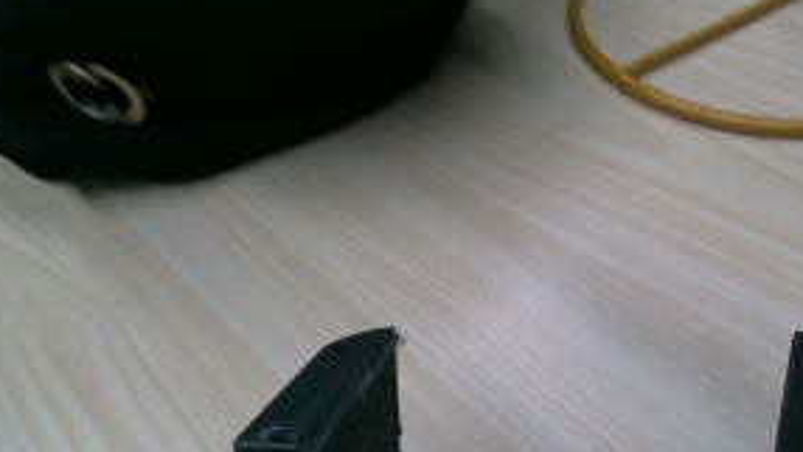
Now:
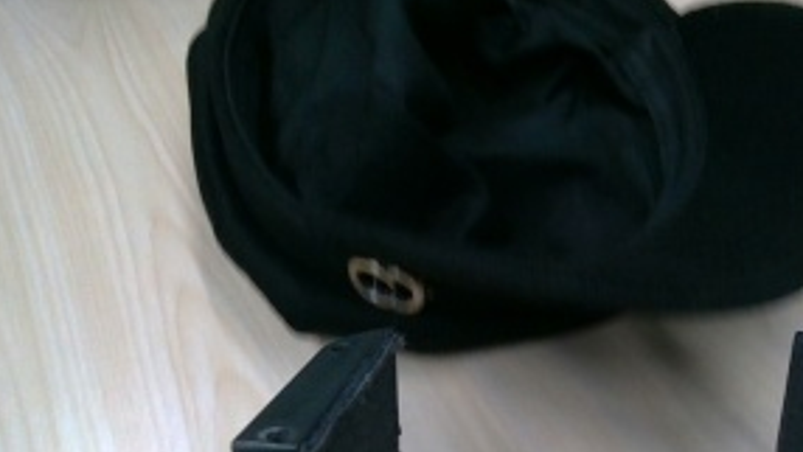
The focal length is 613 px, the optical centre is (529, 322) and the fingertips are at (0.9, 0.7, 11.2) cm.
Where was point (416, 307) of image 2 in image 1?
[140, 112]
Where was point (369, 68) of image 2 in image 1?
out of view
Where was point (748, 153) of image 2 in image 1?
out of view
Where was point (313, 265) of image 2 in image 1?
[16, 90]
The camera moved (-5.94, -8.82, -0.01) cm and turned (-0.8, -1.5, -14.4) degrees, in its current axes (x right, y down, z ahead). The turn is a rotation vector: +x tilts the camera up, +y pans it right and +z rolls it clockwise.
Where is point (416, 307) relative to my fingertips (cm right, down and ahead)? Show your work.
Same point in image 1: (140, 112)
Lens distortion: small
Corrected for the turn = (140, 112) rotated by (0.8, 1.5, 14.4) degrees = (224, 18)
Shift in y = 18 − 307 = -289 px
Pixels from centre = 18 − 322 = -304 px
Depth = (focal length × move down − pixels from centre × move ahead) / shift = (613 × (-8.82) − (-304) × (-0.01)) / (-289) = (-5406.66 − 3.04) / (-289) = -5409.7 / (-289) = 18.7 cm
Right of the camera = (x − centre x) × depth / focal length = (416 − 529) × 18.7 / 613 = -3.4 cm
Down from the camera = (y − centre y) × depth / focal length = (307 − 322) × 18.7 / 613 = -0.5 cm
Offset = (right, down, depth) − fingertips = (-3.4, -0.5, 18.7) − (0.9, 0.7, 11.2) = (-4.3, -1.2, 7.5) cm
Between the fingers? no
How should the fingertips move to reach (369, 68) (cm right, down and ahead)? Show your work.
Same point in image 1: out of view, so can't triangulate
Depth by eye ≈ 21.1 cm
Right of the camera = (x − centre x) × depth / focal length = (369 − 529) × 21.1 / 613 = -5.5 cm
Down from the camera = (y − centre y) × depth / focal length = (68 − 322) × 21.1 / 613 = -8.7 cm
Offset = (right, down, depth) − fingertips = (-5.5, -8.7, 21.1) − (0.9, 0.7, 11.2) = (-6.4, -9.4, 9.9) cm
Between the fingers? no
